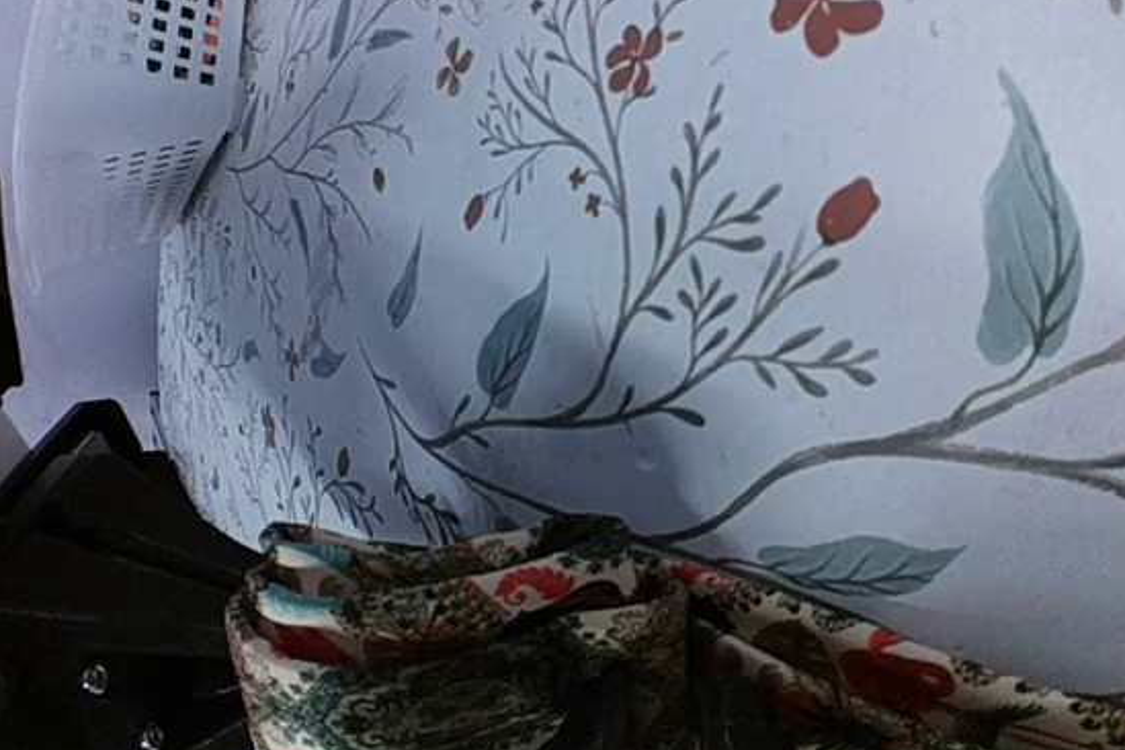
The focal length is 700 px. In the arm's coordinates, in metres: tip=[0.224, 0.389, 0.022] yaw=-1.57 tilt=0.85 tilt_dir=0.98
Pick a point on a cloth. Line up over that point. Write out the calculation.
Cloth: at (408, 675)
Where the gripper would land: (712, 675)
Offset right in the image ≈ -0.012 m
Offset up in the image ≈ 0.012 m
Image right, in the arm's axes = (cos(yaw), sin(yaw)) = (cos(-1.57), sin(-1.57)) = (0.001, -1.000)
Image up, in the arm's axes = (-sin(yaw), cos(yaw)) = (1.000, 0.001)
Move = offset right * image right + offset up * image up = -0.012 * (0.001, -1.000) + 0.012 * (1.000, 0.001) = (0.012, 0.012) m
New position = tip + move = (0.224, 0.389) + (0.012, 0.012) = (0.236, 0.401) m
Length of the move = sqrt(0.012^2 + 0.012^2) = 0.017 m
Lined up to begin with (within 0.02 m)? 0.017 < 0.02, so yes
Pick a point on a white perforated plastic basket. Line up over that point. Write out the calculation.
White perforated plastic basket: at (134, 35)
Where the gripper would land: (712, 675)
Offset right in the image ≈ -0.245 m
Offset up in the image ≈ 0.187 m
Image right, in the arm's axes = (cos(yaw), sin(yaw)) = (cos(-1.57), sin(-1.57)) = (0.001, -1.000)
Image up, in the arm's axes = (-sin(yaw), cos(yaw)) = (1.000, 0.001)
Move = offset right * image right + offset up * image up = -0.245 * (0.001, -1.000) + 0.187 * (1.000, 0.001) = (0.187, 0.245) m
New position = tip + move = (0.224, 0.389) + (0.187, 0.245) = (0.411, 0.634) m
Length of the move = sqrt(0.187^2 + 0.245^2) = 0.308 m
Lined up to begin with (within 0.02 m)? 0.308 >= 0.02, so no
